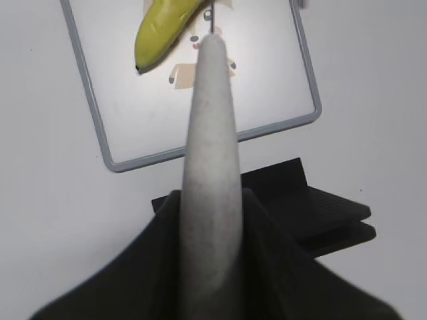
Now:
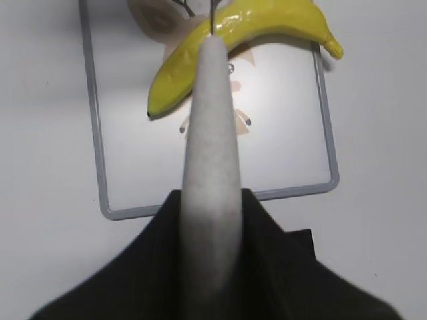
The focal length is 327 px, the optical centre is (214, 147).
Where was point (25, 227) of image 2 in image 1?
[34, 189]
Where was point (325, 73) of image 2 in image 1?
[300, 10]
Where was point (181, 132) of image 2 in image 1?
[170, 82]
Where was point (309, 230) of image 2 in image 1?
[298, 158]
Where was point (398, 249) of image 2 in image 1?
[378, 166]
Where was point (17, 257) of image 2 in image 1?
[32, 218]
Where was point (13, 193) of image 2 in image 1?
[18, 159]
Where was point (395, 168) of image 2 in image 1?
[371, 93]
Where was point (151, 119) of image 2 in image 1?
[139, 73]
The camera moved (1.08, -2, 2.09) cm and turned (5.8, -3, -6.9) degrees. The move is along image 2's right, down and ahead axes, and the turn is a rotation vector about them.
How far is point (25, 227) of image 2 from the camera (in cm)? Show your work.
Match in image 1: (34, 189)
Lens distortion: small
Corrected for the turn = (34, 189) rotated by (-5.8, 3, 6.9) degrees = (48, 201)
Parallax in y = 201 - 227 = -26 px
Pixels from centre = 201 - 147 = 54 px
Depth = (focal length * move down - pixels from centre * move ahead) / parallax = (327 * (-2) - 54 * 2.09) / (-26) = (-654 - 112.86) / (-26) = -766.86 / (-26) = 29.5 cm
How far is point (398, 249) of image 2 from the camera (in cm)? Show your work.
Match in image 1: (378, 166)
Lens distortion: small
Corrected for the turn = (378, 166) rotated by (-5.8, 3, 6.9) degrees = (397, 222)
Parallax in y = 222 - 249 = -27 px
Pixels from centre = 222 - 147 = 75 px
Depth = (focal length * move down - pixels from centre * move ahead) / parallax = (327 * (-2) - 75 * 2.09) / (-27) = (-654 - 156.75) / (-27) = -810.75 / (-27) = 30.0 cm
